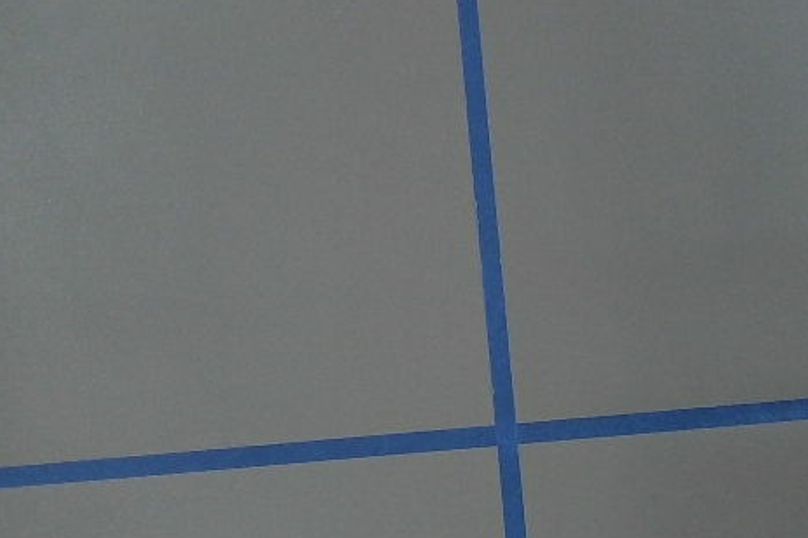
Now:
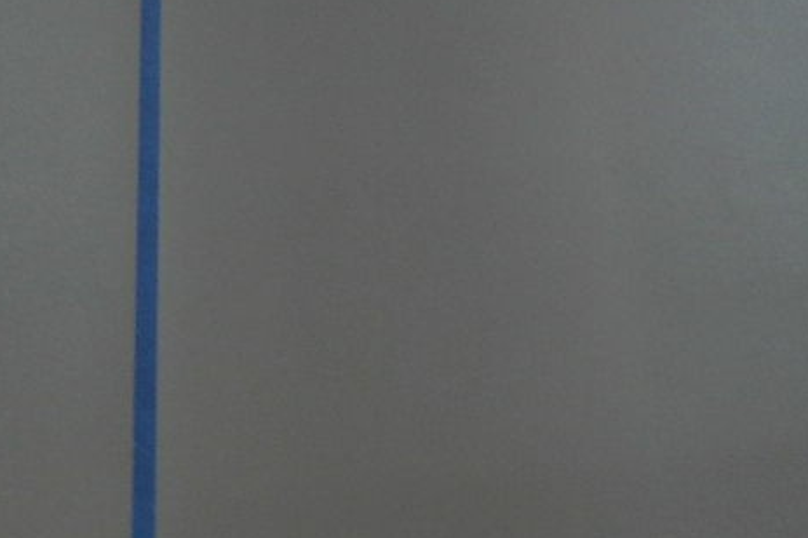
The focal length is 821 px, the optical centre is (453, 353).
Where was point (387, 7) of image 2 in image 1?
out of view
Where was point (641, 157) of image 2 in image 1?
out of view
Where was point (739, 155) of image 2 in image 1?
out of view
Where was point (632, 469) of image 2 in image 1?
out of view
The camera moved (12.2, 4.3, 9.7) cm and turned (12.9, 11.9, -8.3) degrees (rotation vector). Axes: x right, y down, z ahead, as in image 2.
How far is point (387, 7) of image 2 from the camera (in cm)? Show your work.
In image 1: out of view, so can't triangulate
Depth by eye ≈ 38.6 cm
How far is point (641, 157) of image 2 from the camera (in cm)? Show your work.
In image 1: out of view, so can't triangulate
Depth by eye ≈ 39.2 cm
